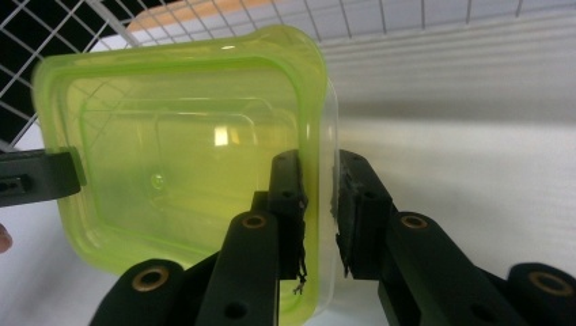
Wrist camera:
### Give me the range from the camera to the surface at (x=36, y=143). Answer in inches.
15.6

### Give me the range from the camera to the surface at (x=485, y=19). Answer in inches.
7.2

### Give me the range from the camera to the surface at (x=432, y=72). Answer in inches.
7.1

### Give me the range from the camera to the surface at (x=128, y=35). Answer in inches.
12.5

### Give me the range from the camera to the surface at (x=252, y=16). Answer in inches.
9.5

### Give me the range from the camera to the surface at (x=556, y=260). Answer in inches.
4.5

